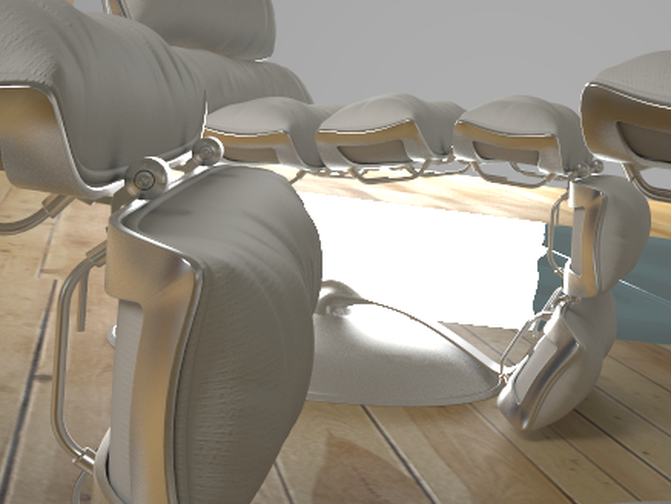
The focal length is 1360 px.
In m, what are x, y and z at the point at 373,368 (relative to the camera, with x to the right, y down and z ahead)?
(0.05, 0.14, 1.72)

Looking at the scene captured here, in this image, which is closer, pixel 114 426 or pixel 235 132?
pixel 114 426

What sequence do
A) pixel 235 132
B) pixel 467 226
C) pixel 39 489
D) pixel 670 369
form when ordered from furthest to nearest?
1. pixel 467 226
2. pixel 670 369
3. pixel 235 132
4. pixel 39 489

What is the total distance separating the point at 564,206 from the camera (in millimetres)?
6048

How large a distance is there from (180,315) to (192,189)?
0.95ft

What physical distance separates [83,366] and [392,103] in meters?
0.48

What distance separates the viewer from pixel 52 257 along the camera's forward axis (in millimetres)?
2508

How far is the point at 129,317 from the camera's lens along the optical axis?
556mm

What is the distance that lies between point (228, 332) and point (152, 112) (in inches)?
10.7

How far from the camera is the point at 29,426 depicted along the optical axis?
4.59 ft

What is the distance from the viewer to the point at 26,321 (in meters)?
1.91

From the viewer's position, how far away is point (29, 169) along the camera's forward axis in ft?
1.80

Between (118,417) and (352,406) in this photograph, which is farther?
(352,406)

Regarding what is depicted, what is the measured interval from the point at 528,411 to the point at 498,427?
8 centimetres

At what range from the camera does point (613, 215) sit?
1.54 m

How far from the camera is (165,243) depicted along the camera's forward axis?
1.77 feet

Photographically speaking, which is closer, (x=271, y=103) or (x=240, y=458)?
(x=240, y=458)

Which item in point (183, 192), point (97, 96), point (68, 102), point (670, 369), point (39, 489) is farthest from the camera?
point (670, 369)

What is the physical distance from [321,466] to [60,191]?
0.85 m

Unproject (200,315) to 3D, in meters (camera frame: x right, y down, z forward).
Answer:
(-0.05, 0.02, 0.53)

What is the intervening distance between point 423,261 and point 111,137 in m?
2.58

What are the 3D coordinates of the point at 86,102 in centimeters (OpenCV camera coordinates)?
(-10, -6, 58)

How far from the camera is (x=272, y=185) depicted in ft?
3.15
